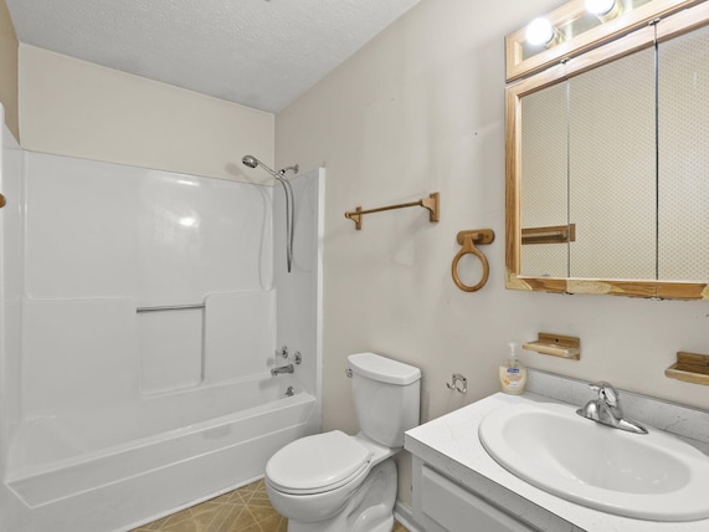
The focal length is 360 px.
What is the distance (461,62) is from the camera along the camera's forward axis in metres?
1.44

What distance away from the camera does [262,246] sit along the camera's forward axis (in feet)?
9.65

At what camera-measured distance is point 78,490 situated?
5.50 feet

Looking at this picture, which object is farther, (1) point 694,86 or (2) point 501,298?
(2) point 501,298

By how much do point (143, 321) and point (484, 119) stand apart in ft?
7.77

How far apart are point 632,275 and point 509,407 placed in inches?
20.2

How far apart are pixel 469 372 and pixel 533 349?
14.4 inches

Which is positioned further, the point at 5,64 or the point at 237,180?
the point at 237,180

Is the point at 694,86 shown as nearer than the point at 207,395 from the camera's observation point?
Yes

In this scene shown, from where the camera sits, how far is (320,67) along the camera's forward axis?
2.22m

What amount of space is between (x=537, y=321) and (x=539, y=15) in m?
1.04

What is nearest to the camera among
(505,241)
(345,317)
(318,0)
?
(505,241)

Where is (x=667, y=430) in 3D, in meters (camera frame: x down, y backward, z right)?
(0.44, -0.90, 0.83)

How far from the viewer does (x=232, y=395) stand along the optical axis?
104 inches

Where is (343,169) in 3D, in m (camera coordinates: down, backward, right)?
(-0.57, -2.13, -0.06)

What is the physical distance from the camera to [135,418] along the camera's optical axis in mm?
2351

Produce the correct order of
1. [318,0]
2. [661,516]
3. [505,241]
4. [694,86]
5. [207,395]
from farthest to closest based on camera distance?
[207,395] > [318,0] > [505,241] > [694,86] > [661,516]

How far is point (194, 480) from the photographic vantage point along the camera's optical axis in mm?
1947

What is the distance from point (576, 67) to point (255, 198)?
2342 millimetres

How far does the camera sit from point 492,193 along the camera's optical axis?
1.33 meters

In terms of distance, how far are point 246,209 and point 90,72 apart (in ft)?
3.98

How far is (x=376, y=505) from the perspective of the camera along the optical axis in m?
1.66

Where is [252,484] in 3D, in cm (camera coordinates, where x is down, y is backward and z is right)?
(127, -211, -59)
